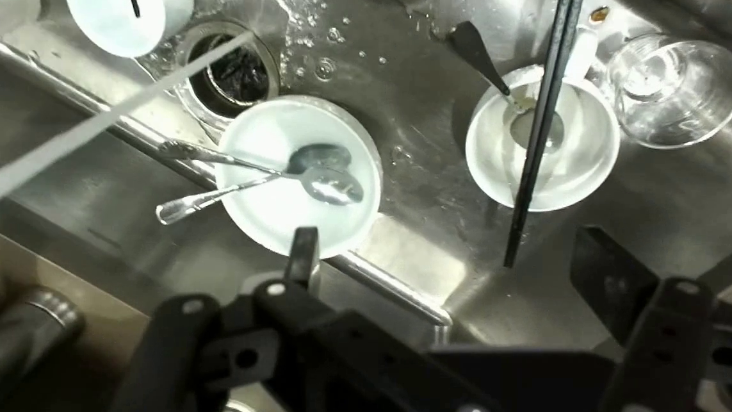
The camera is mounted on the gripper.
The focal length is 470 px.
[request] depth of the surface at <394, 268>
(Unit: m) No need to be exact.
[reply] Looks like 0.55 m.
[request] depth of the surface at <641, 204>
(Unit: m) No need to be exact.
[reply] Looks like 0.43 m.
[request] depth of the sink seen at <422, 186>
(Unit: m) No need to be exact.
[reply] Looks like 0.49 m.
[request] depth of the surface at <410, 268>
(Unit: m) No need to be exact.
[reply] Looks like 0.54 m.
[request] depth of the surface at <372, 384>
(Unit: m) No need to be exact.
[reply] Looks like 0.08 m.
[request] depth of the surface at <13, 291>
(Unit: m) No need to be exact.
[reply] Looks like 0.43 m.
